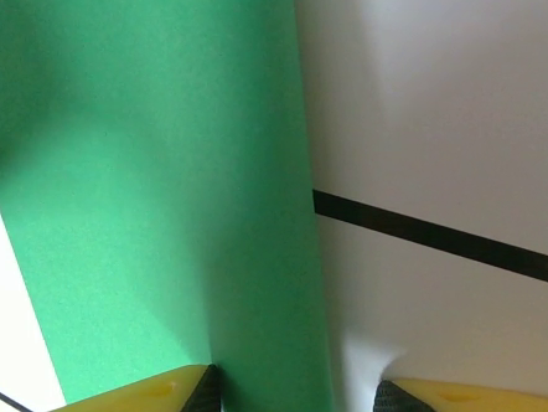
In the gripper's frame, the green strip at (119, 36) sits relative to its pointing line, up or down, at 2.5 inches up.
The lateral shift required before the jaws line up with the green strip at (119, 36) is 1.2 inches to the left.
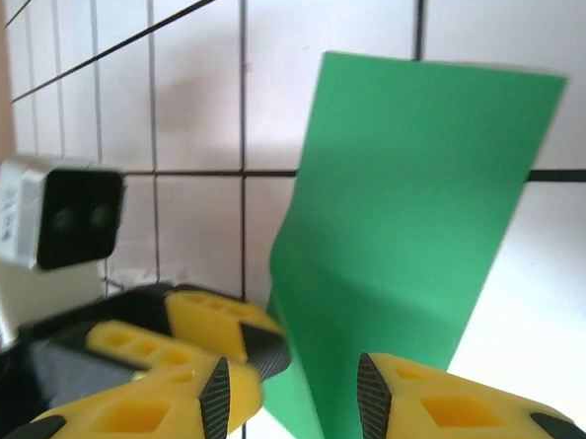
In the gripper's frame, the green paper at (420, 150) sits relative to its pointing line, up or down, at 1.4 inches up.
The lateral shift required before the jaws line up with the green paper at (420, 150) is 1.9 inches to the right.
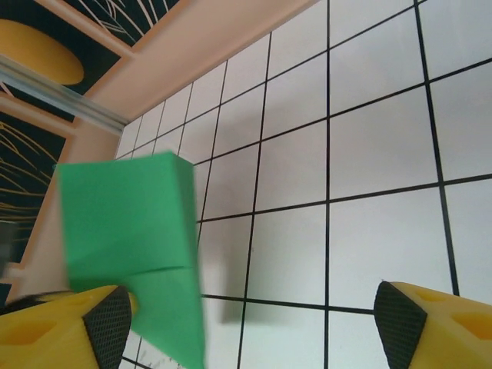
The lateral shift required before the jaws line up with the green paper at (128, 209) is 3.8 inches to the left.
